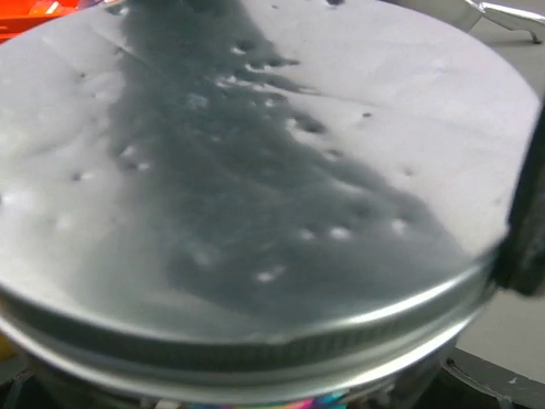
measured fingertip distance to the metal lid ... 0.104 m
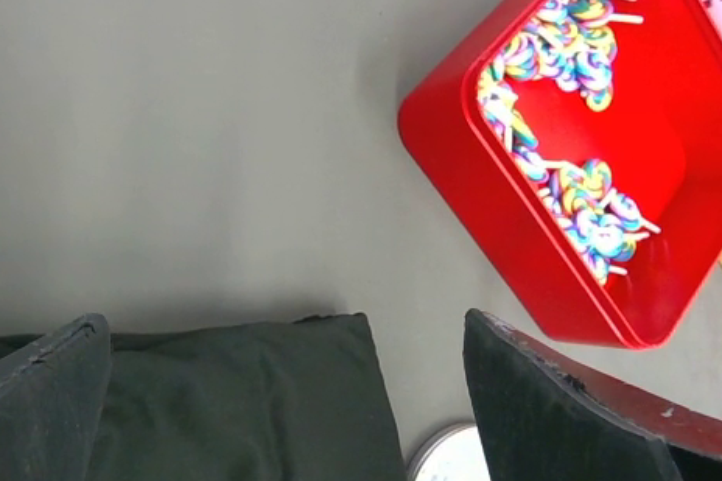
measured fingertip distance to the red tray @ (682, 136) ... 0.399 m
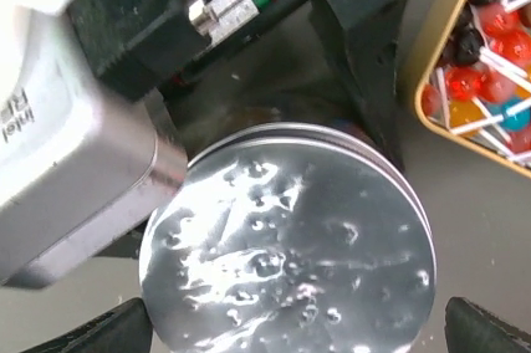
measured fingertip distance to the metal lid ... 0.020 m
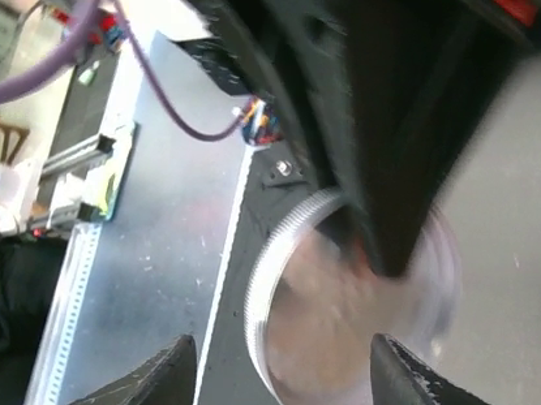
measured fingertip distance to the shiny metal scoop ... 0.021 m
